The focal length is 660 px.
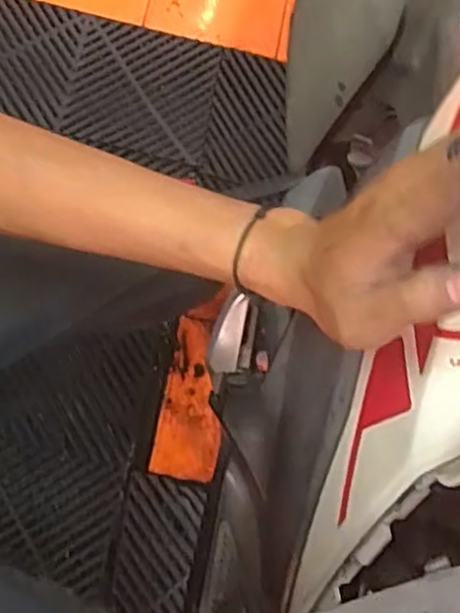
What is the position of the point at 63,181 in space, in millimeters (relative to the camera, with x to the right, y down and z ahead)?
(-94, -71, 355)

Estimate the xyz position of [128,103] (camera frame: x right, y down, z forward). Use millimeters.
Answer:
(-144, -289, 897)

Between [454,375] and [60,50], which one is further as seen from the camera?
[60,50]

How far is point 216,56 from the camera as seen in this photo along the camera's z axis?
0.91 meters

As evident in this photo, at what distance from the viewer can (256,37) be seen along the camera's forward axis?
0.92m

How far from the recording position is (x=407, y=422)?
0.35 metres

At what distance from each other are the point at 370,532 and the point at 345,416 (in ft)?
0.20

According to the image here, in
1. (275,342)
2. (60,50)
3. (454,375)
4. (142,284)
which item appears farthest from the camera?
(60,50)

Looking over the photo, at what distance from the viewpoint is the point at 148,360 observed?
84.2 centimetres

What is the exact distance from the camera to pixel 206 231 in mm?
351

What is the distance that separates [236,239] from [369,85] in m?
0.32

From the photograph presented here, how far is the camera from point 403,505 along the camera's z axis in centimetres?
36.5

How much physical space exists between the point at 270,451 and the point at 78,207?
9.20 inches

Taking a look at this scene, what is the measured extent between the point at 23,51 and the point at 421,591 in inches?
31.80

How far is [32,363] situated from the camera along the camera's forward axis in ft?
2.62

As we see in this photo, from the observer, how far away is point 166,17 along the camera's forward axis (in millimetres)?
912

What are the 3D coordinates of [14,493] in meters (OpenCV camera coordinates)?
(-0.264, 0.222, 0.800)

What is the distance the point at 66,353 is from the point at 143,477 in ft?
0.59

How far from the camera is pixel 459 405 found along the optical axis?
0.33m

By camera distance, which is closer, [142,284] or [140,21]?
[142,284]

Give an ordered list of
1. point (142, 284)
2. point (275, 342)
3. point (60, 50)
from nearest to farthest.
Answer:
point (275, 342), point (142, 284), point (60, 50)

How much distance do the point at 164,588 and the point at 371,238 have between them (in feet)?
2.19
